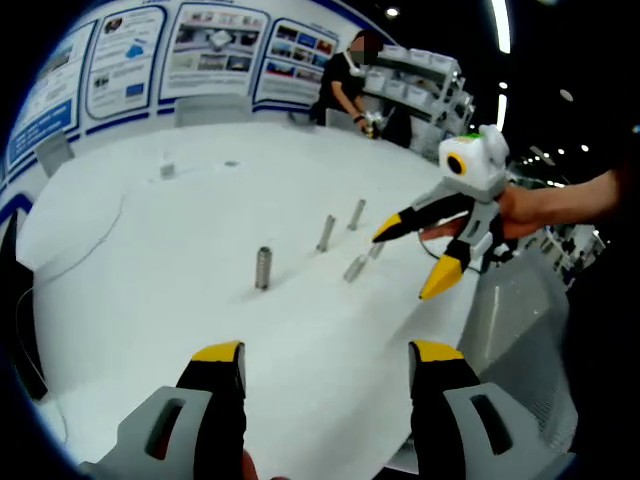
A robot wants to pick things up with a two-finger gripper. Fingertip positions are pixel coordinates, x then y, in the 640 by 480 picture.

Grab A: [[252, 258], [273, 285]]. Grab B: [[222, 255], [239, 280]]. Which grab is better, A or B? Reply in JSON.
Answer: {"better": "A", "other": "misses"}

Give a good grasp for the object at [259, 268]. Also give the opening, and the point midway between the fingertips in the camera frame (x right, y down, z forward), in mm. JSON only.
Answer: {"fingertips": [[254, 261], [270, 282]], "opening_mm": 33, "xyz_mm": [-66, 28, 220]}

